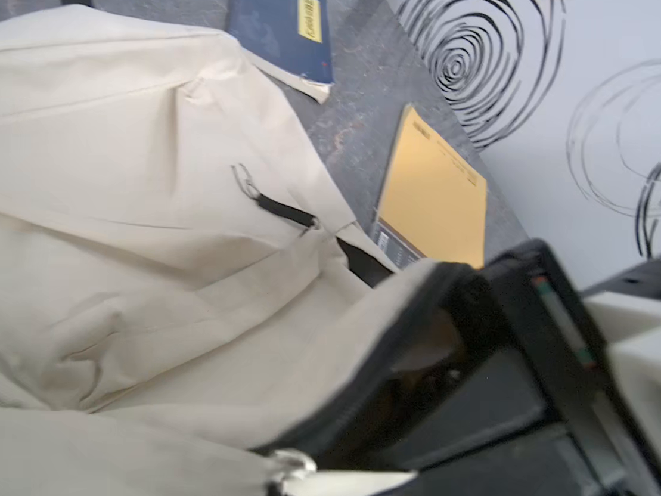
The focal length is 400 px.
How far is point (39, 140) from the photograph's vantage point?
24.3cm

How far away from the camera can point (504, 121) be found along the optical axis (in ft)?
2.525

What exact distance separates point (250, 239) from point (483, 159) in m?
0.620

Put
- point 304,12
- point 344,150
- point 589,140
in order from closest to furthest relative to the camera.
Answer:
point 344,150, point 304,12, point 589,140

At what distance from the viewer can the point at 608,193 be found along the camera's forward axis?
2.277 feet

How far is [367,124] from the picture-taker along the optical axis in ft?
1.826

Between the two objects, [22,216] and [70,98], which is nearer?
[22,216]

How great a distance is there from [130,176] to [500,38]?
2.272ft

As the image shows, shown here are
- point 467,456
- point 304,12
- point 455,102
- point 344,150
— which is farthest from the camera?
point 455,102

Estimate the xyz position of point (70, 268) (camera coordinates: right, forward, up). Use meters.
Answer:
(-0.155, 0.219, -0.011)

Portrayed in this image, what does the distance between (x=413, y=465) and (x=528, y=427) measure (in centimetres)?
3.6

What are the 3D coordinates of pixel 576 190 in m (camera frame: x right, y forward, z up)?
(0.388, 0.720, 0.081)

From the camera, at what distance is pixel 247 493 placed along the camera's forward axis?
0.096 m

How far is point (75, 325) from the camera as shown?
0.661 ft

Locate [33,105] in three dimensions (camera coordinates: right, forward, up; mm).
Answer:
(-197, 249, 88)

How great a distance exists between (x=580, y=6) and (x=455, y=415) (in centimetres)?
74.2

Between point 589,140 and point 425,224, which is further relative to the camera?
point 589,140

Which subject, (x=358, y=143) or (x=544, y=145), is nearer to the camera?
(x=358, y=143)

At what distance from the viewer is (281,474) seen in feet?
0.315

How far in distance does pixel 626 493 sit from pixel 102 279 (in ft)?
0.839

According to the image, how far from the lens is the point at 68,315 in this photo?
0.206m

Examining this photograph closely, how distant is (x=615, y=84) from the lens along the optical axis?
2.197ft

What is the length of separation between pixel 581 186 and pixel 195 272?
66.8cm
